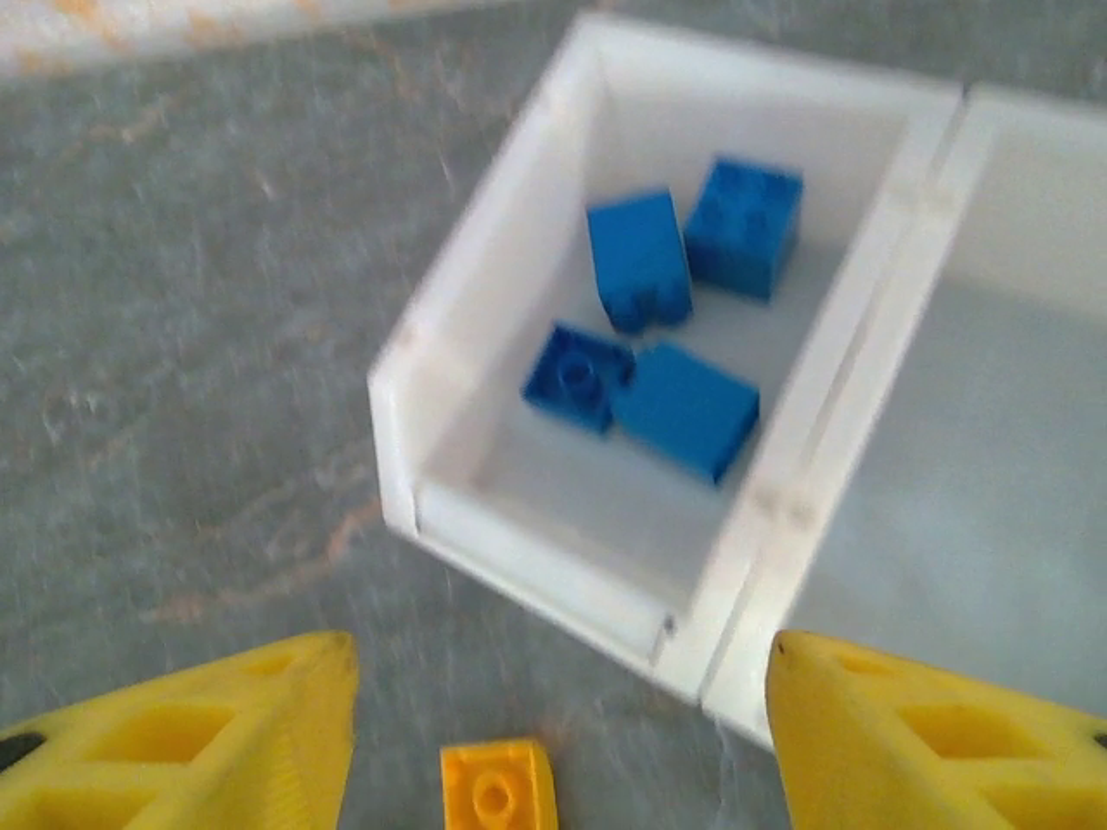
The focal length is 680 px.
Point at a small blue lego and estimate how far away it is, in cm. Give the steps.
Position in the image: (582, 367)
Edge pixels: (562, 417), (596, 337)
Size in pixels = sqrt((596 - 562)^2 + (417 - 337)^2) = 87 px
Physical size ≈ 3.1 cm
Distance from the camera = focal length * physical size / size in pixels = 680 * 3.1 / 87 = 24.2 cm
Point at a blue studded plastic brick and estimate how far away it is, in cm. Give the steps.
Position in the image: (644, 284)
Edge pixels: (626, 199), (651, 323)
Size in pixels = sqrt((651 - 626)^2 + (323 - 199)^2) = 126 px
Physical size ≈ 4.6 cm
Distance from the camera = focal length * physical size / size in pixels = 680 * 4.6 / 126 = 24.8 cm
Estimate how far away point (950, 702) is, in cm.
7.0
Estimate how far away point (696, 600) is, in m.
0.175
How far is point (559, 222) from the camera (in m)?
0.244
